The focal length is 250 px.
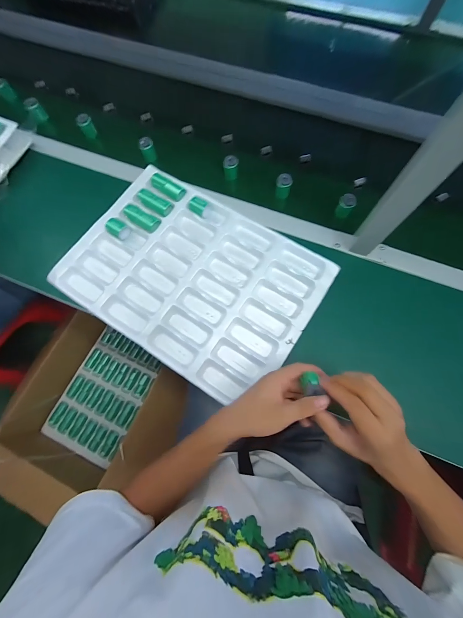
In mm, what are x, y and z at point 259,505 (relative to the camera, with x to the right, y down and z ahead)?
(38, 265, 342)

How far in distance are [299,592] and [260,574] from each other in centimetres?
4.1

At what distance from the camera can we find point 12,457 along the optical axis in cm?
69.3

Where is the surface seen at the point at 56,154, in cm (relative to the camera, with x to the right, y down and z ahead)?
(-43.2, -37.9, 62.4)

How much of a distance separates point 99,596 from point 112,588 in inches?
0.48

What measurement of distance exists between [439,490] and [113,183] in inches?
37.99

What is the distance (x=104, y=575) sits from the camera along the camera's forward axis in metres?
0.237

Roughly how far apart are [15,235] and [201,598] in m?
0.735

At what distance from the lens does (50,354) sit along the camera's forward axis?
839mm

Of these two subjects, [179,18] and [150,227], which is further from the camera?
[179,18]

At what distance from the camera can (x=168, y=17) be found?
81.3cm

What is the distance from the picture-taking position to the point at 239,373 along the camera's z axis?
0.436 m

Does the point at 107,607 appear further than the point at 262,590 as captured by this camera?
No

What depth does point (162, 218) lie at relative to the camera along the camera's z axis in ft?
1.679

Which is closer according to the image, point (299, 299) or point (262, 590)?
point (262, 590)

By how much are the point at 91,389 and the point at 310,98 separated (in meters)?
1.112

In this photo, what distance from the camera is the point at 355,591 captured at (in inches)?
10.14

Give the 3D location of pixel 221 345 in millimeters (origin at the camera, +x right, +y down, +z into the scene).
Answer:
(-19, 65, 455)

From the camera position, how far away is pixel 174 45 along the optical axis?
0.865 metres

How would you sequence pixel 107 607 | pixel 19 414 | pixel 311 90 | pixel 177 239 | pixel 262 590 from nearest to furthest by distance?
pixel 107 607
pixel 262 590
pixel 177 239
pixel 311 90
pixel 19 414

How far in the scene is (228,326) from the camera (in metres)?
0.448

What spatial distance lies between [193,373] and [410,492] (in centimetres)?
33.3

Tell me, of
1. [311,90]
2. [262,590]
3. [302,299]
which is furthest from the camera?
[311,90]
